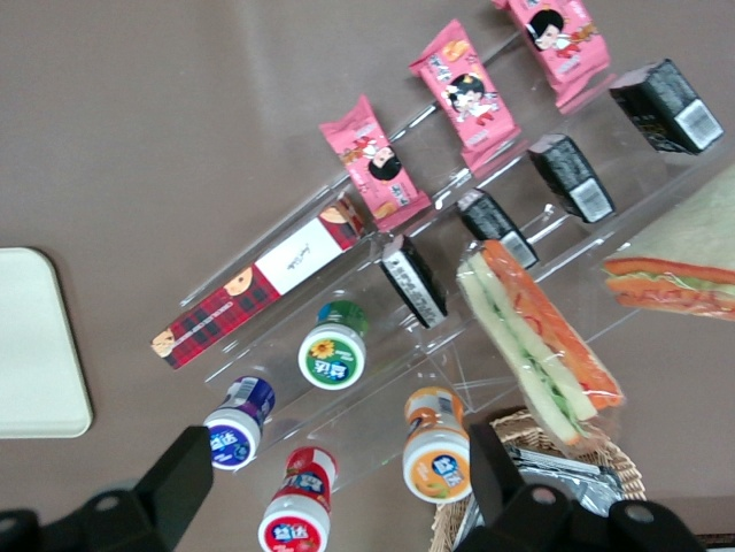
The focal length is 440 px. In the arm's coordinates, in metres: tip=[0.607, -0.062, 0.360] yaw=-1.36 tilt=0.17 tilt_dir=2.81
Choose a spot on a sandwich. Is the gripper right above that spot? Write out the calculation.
Sandwich: pixel (565, 382)
Going straight down, the gripper lands at: (384, 267)
Gap right in the image ≈ 0.124 m
Gap up in the image ≈ -0.054 m
Image right, in the arm's axes = (cos(yaw), sin(yaw)) = (cos(-1.36), sin(-1.36)) = (0.209, -0.978)
Image up, in the arm's axes = (-sin(yaw), cos(yaw)) = (0.978, 0.209)
Move = gap right * image right + gap up * image up = 0.124 * (0.209, -0.978) + (-0.054) * (0.978, 0.209) = (-0.027, -0.133) m
Goal = tip + move = (0.607, -0.062) + (-0.027, -0.133) = (0.580, -0.195) m
Distance to move = sqrt((-0.027)^2 + (-0.133)^2) = 0.136 m
Lined up (within 0.02 m)? 0.136 >= 0.02, so no
